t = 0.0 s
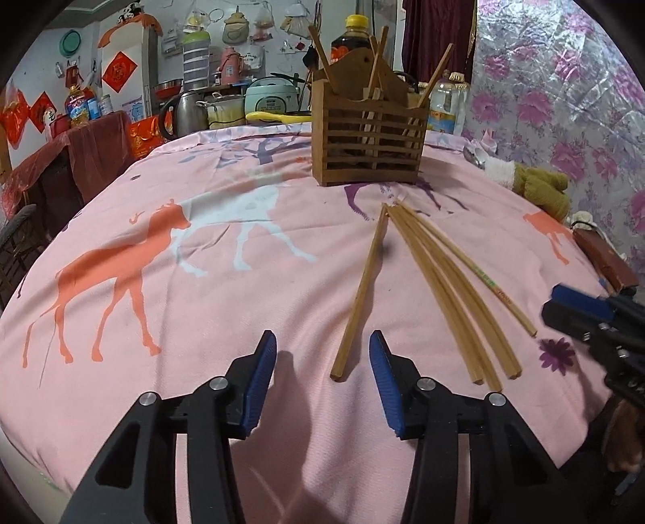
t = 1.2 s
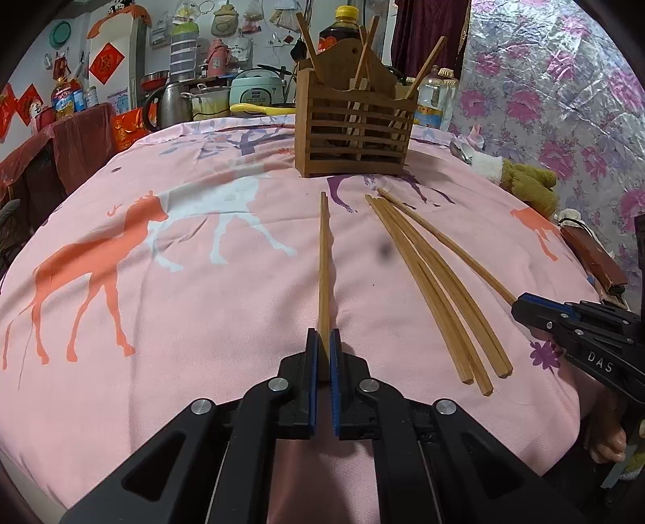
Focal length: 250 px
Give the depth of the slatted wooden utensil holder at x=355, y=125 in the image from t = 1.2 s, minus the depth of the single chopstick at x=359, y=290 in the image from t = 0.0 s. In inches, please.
3.5 in

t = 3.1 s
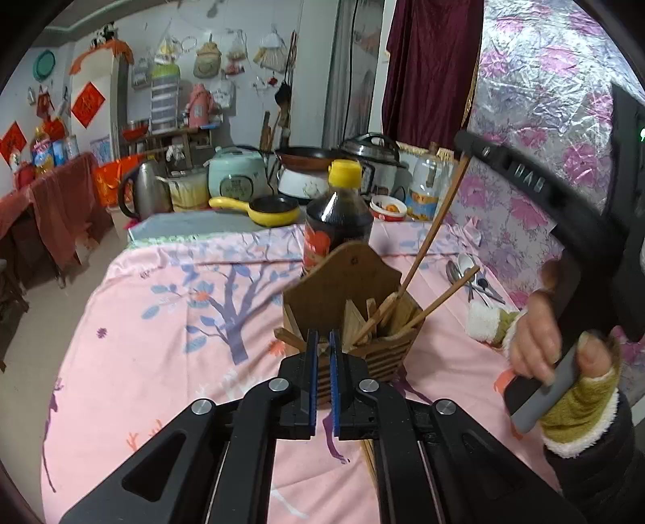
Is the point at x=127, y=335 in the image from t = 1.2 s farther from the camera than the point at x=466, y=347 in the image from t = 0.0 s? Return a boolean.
false

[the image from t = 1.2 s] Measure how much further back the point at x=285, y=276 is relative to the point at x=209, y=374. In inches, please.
2.1 in

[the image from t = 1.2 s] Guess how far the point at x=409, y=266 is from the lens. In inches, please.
7.0 in

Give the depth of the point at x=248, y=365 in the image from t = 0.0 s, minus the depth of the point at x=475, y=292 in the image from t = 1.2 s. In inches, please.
-3.2 in

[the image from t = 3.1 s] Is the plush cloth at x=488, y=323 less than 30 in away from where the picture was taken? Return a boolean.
true

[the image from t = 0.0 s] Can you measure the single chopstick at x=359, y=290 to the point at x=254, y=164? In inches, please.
11.6 in

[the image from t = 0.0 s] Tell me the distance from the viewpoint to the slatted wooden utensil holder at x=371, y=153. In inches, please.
11.2 in

